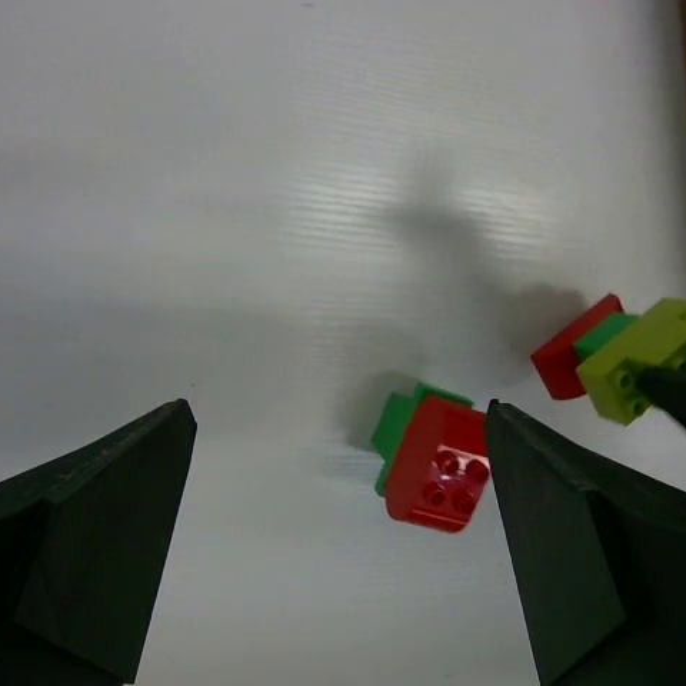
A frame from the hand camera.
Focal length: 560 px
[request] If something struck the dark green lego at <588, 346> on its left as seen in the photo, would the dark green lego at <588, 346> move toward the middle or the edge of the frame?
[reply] the edge
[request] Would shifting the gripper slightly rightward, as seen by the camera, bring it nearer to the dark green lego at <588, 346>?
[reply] yes
